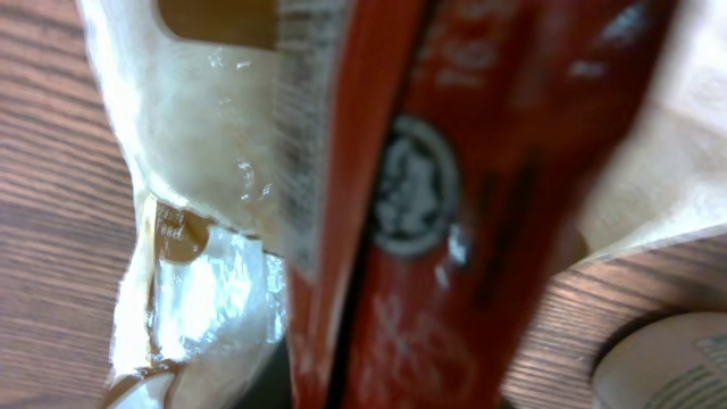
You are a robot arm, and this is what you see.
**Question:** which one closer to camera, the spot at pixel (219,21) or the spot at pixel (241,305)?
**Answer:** Looking at the spot at pixel (219,21) and the spot at pixel (241,305), what sits nearer the lens is the spot at pixel (219,21).

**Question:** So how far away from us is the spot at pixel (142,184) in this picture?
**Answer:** The distance from the camera to the spot at pixel (142,184) is 4 inches.

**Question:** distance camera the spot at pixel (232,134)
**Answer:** Along the camera's viewing axis, the spot at pixel (232,134) is 4 inches out.

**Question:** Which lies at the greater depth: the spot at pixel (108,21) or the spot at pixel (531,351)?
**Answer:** Of the spot at pixel (108,21) and the spot at pixel (531,351), the one farther from the camera is the spot at pixel (531,351).

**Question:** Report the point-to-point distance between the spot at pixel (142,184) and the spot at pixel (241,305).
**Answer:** The vector from the spot at pixel (142,184) to the spot at pixel (241,305) has a length of 2 inches.

